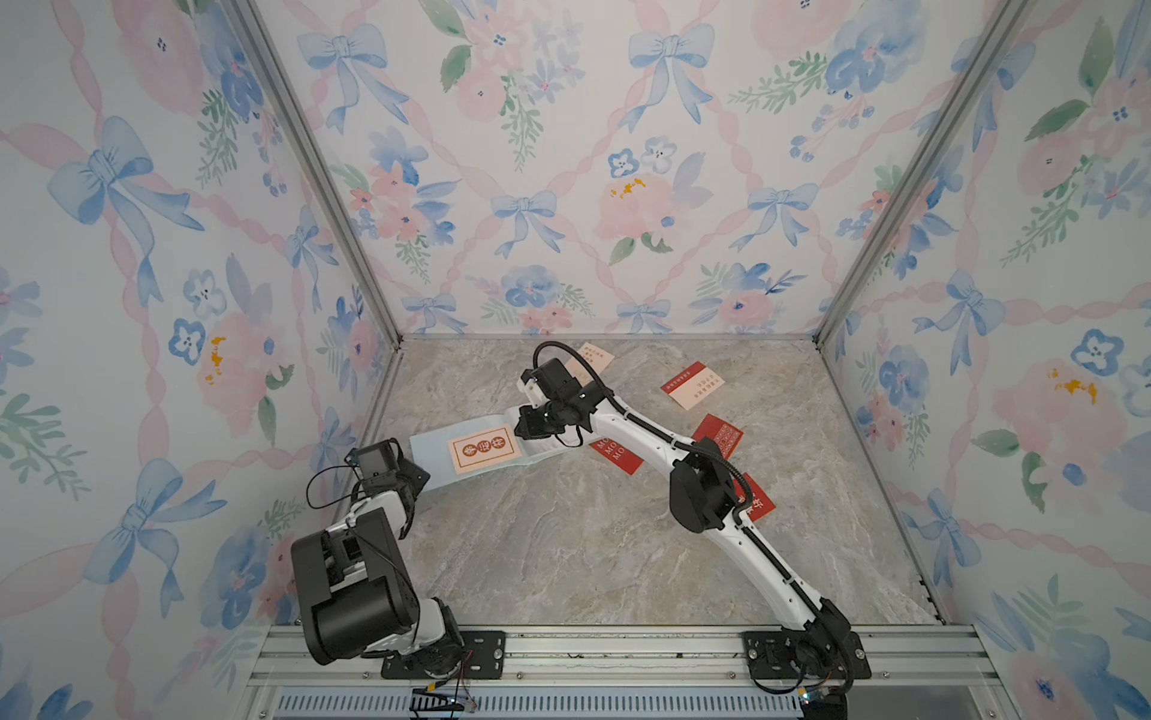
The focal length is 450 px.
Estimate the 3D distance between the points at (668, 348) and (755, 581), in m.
0.666
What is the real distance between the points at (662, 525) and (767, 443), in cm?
32.8
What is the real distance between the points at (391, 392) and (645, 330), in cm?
69.6
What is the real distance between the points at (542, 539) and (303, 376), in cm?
56.7
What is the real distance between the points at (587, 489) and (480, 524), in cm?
22.9
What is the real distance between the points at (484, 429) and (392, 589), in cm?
57.9
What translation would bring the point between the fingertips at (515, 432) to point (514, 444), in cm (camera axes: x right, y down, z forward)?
-0.3, 2.6, 0.3
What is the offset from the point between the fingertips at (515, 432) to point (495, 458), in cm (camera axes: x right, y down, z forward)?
-3.9, 5.1, -2.6
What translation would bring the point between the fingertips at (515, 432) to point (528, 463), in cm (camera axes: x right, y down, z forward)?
3.0, 6.7, -0.3
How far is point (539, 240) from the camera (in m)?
1.042
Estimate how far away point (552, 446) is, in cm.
99.6
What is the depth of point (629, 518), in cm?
91.3
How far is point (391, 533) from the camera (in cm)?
50.2
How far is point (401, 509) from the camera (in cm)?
65.9
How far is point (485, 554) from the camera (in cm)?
86.8
